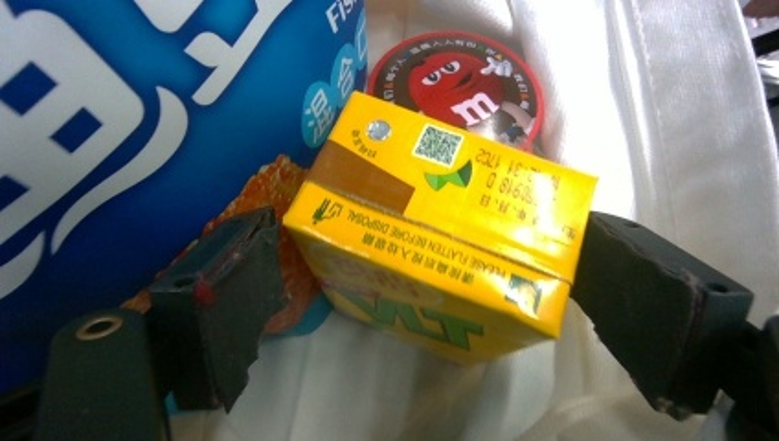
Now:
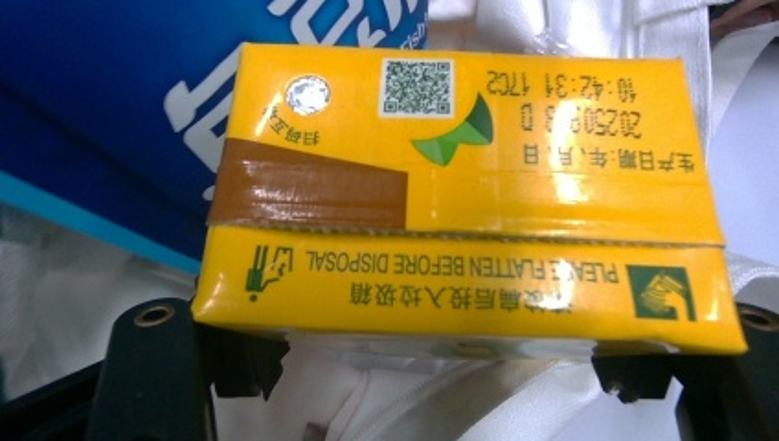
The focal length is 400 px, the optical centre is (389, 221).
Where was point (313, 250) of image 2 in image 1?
moved
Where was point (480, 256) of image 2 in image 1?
moved
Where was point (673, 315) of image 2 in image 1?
moved
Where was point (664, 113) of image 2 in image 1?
moved
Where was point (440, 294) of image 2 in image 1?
moved
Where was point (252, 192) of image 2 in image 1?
moved
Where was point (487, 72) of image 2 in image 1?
moved
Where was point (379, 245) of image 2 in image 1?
moved
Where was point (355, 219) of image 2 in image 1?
moved
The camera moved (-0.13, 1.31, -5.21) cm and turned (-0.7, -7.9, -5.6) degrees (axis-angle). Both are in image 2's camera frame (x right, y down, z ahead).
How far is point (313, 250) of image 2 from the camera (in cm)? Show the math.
Match in image 1: it moved, so can't triangulate
Depth ≈ 6.5 cm
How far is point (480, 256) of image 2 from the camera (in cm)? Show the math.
Match in image 1: it moved, so can't triangulate
Depth ≈ 6.4 cm
